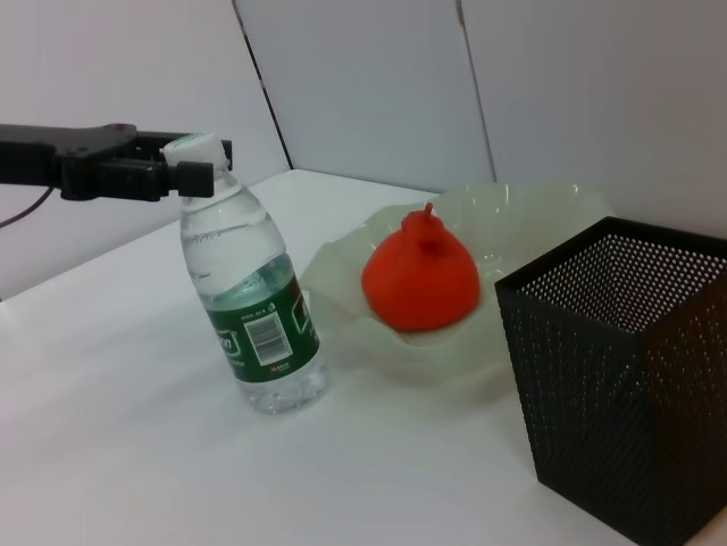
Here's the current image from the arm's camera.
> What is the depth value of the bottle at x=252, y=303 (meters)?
About 0.407 m from the camera.
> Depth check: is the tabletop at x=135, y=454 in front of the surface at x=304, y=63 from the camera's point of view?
yes
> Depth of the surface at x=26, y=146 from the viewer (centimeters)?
It's 36.8 cm away.
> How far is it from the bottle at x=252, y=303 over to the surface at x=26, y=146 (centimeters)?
14.6 cm
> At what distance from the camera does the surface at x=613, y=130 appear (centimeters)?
Depth: 51.6 cm.
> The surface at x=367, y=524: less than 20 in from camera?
yes
